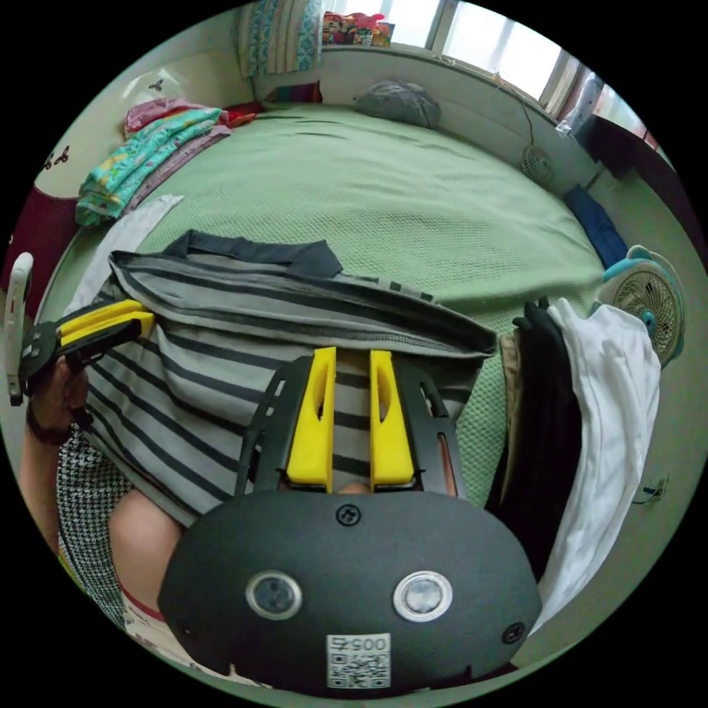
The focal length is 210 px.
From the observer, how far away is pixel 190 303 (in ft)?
0.549

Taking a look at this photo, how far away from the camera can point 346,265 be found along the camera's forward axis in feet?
0.682

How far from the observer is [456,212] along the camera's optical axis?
258mm

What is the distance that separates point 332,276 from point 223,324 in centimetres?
10.8

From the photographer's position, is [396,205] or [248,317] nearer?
[248,317]

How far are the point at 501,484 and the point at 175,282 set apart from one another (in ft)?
1.346

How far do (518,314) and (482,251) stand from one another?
10.5 centimetres

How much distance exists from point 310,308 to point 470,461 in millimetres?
204

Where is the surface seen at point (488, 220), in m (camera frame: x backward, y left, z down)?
(-0.266, -0.237, -0.237)

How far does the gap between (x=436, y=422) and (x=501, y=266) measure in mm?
284

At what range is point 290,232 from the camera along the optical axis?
0.706 ft

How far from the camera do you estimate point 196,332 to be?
0.528 feet

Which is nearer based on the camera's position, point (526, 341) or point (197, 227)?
point (526, 341)

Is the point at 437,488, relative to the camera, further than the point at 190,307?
No

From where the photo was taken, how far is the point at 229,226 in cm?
21.1

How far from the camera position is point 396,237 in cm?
23.1

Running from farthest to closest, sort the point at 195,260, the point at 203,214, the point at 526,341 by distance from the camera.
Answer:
1. the point at 203,214
2. the point at 195,260
3. the point at 526,341

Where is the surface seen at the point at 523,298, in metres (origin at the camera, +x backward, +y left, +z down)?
(-0.205, -0.219, -0.076)

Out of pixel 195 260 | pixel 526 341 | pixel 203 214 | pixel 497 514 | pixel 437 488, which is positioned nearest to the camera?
pixel 437 488

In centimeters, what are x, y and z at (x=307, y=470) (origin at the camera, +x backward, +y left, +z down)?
(-6.1, 1.5, 3.7)

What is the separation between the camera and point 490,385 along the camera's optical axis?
0.181m

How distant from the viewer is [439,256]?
229 millimetres

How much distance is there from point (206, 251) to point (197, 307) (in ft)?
0.298
